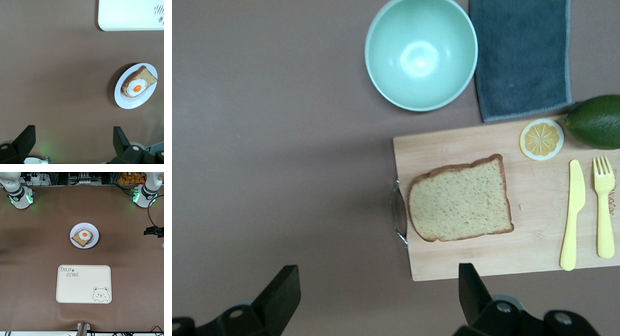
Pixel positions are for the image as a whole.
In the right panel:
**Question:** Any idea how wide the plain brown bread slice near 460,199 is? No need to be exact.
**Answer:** 5 inches

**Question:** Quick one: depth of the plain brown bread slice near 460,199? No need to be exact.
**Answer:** 15 inches

